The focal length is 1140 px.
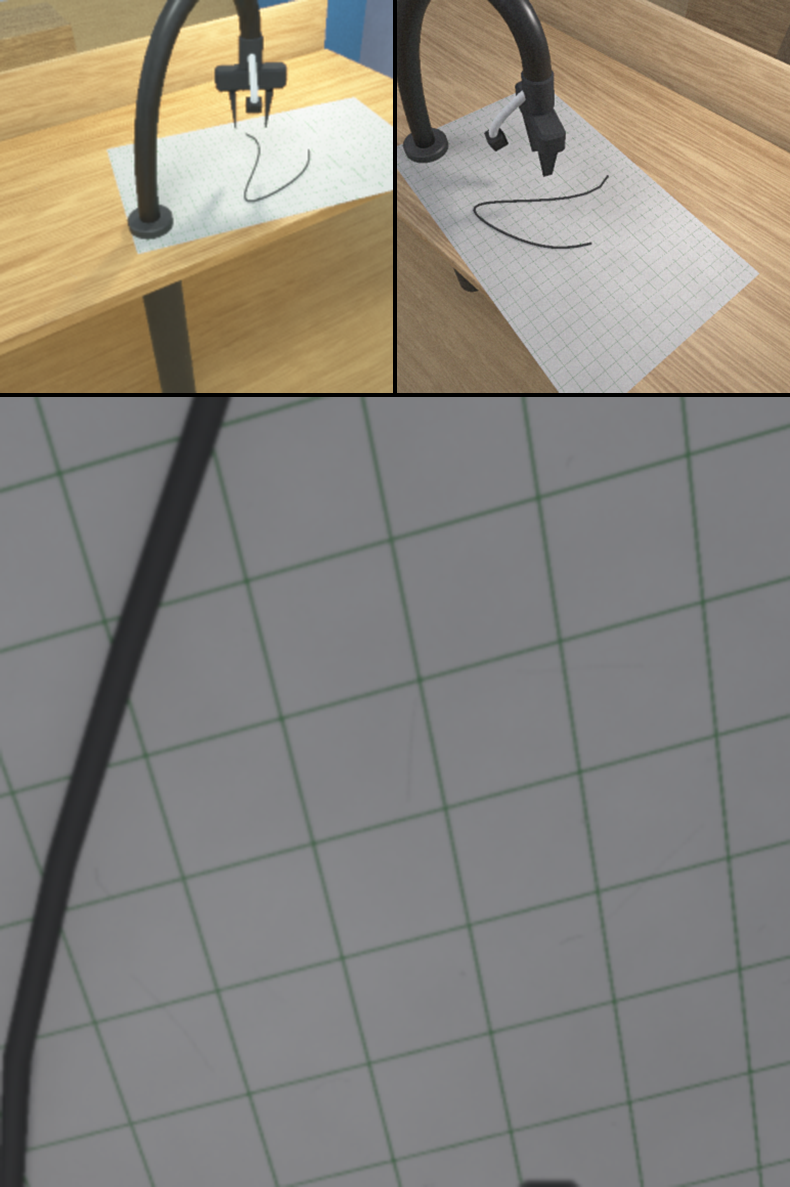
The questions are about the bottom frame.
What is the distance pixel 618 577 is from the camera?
0.185 meters

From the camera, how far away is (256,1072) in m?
0.203

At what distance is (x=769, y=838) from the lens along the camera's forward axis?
8.14 inches

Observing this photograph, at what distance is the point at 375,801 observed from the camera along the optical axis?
18.9cm

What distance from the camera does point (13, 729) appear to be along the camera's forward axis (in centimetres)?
17.2

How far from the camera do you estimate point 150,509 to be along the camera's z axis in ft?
0.544
